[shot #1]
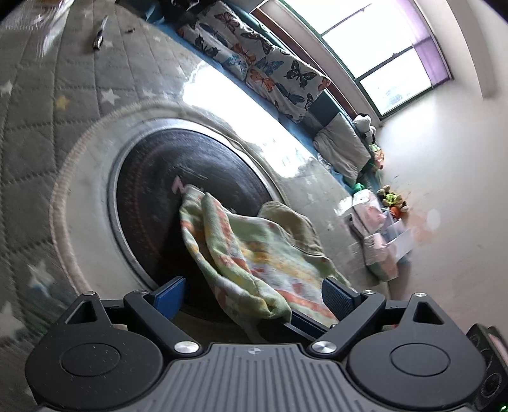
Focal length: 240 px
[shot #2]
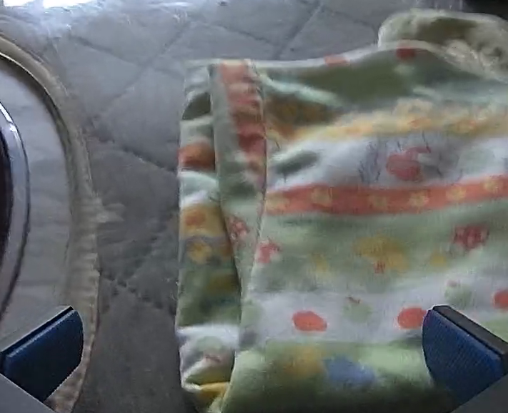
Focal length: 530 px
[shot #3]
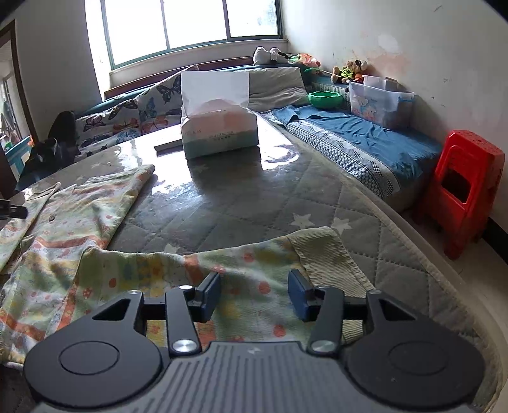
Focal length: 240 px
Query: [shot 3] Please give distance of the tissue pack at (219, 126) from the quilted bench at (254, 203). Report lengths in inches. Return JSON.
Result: {"answer_in": 6.3}
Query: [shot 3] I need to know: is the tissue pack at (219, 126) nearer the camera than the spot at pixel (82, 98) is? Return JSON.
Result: {"answer": true}
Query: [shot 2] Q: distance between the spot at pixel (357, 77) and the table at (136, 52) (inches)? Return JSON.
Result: {"answer_in": 4.4}
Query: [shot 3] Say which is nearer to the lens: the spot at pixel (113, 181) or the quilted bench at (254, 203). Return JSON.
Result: {"answer": "quilted bench at (254, 203)"}
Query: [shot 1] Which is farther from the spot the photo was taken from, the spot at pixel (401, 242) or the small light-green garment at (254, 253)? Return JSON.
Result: {"answer": "spot at pixel (401, 242)"}
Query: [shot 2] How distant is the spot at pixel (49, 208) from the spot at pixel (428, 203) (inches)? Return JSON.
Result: {"answer_in": 5.8}
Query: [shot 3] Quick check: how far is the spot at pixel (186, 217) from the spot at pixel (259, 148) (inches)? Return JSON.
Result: {"answer_in": 7.1}
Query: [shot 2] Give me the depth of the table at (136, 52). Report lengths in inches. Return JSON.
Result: {"answer_in": 10.2}
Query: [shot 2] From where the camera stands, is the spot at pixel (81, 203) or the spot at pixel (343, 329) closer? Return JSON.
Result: {"answer": "spot at pixel (343, 329)"}
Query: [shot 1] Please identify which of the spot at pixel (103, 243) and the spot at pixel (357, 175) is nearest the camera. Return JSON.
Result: {"answer": "spot at pixel (103, 243)"}
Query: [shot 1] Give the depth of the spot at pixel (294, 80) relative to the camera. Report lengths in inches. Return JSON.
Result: {"answer_in": 62.3}
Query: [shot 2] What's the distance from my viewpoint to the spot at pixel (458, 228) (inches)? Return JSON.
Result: {"answer_in": 7.3}
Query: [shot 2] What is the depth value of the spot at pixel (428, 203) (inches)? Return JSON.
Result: {"answer_in": 7.6}
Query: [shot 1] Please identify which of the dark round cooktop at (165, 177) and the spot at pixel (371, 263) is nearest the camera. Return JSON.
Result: {"answer": "dark round cooktop at (165, 177)"}
